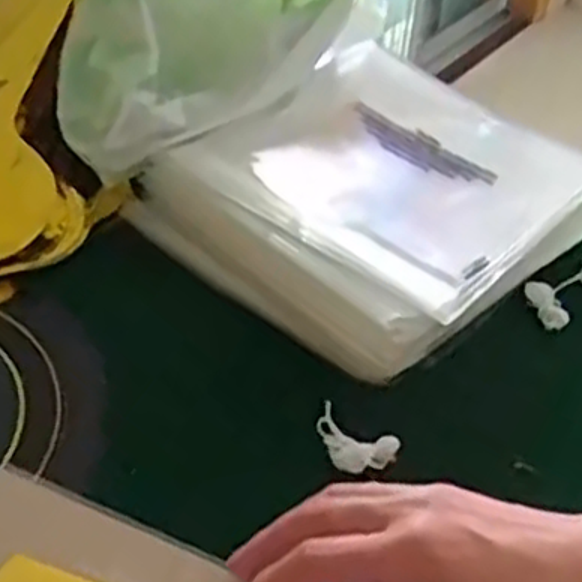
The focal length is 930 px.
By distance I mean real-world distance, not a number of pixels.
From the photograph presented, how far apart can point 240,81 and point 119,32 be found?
126 millimetres

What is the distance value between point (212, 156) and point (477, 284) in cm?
18.8

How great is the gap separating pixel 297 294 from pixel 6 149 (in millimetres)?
204

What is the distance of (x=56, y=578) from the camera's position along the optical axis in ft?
1.319

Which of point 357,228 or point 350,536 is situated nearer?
point 350,536

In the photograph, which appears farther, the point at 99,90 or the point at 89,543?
the point at 99,90

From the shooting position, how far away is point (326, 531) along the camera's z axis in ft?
1.228

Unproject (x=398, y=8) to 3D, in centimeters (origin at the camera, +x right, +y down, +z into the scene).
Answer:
(27.9, -73.7, 238.8)

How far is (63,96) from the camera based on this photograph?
0.581m

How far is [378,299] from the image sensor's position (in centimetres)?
50.1

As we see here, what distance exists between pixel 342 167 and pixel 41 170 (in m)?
0.186

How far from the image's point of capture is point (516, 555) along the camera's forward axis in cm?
35.3

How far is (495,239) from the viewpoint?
0.548 meters

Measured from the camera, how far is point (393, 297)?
1.649ft

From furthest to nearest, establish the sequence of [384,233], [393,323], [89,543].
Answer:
[384,233] → [393,323] → [89,543]

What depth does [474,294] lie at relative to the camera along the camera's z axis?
521 millimetres

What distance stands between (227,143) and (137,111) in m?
0.068

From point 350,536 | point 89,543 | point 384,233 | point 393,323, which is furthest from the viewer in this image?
point 384,233

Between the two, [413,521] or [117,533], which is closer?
[413,521]

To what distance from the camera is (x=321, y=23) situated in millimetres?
632

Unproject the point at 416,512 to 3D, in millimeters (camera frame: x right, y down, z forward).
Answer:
(50, 88, 367)

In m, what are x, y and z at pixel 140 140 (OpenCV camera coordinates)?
(-0.092, -0.092, 0.570)

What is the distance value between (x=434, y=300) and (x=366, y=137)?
16.8 centimetres
